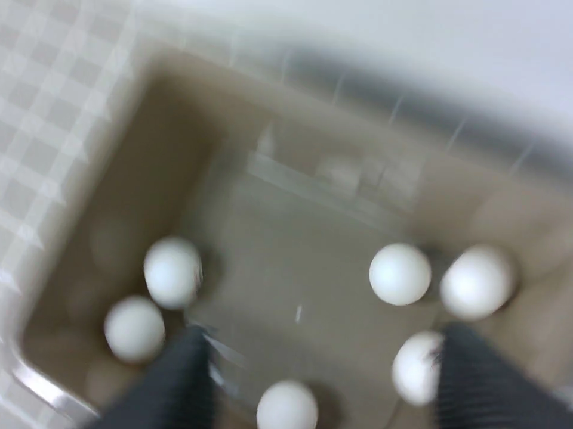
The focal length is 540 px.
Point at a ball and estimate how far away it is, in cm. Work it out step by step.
Location: (400, 267)
Edge pixels: (399, 243), (399, 305)
Apparent size = 305 - 243 = 62 px
True size ~ 4.1 cm
Distance from the camera = focal length * true size / apparent size = 540 * 4.1 / 62 = 35.7 cm
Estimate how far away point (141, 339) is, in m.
0.375
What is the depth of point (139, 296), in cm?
40.4
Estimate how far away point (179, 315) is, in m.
0.406
